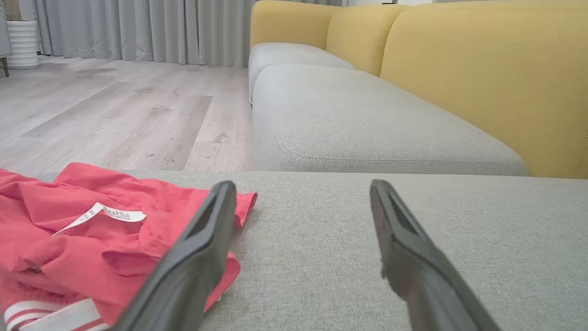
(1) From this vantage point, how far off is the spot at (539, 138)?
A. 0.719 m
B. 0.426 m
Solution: A
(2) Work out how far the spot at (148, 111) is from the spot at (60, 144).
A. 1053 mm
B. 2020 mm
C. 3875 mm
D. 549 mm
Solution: D
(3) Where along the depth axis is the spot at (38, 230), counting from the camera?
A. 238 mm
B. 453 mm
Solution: A
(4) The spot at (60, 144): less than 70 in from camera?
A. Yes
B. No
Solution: A
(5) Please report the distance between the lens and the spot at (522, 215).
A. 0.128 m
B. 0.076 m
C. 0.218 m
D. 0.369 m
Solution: D
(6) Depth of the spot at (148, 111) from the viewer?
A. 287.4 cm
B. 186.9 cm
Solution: B
